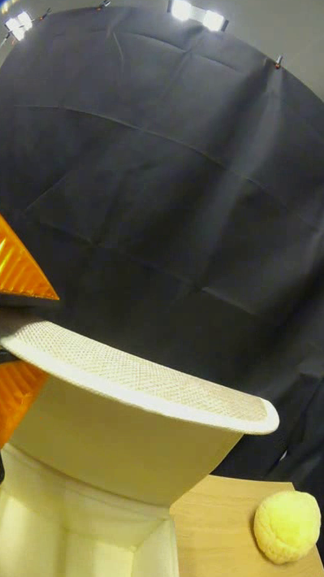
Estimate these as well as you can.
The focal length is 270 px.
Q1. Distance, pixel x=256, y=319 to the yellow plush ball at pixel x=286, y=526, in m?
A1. 0.632 meters.

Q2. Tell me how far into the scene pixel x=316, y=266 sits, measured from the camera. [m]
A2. 0.782 meters.

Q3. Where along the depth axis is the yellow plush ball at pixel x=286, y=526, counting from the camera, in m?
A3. 0.308 meters.

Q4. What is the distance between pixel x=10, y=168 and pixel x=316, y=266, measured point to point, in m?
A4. 1.261 meters.

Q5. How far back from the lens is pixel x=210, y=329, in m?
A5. 0.826 meters.

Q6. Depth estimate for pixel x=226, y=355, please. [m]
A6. 0.845 meters.

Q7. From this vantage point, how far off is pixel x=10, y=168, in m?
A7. 0.706 meters.

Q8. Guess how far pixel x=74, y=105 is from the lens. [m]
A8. 0.669 meters.

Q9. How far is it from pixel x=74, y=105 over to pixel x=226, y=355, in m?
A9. 1.020 meters.

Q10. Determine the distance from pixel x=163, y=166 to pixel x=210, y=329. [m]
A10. 0.528 meters.

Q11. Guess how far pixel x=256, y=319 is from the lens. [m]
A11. 0.818 meters.

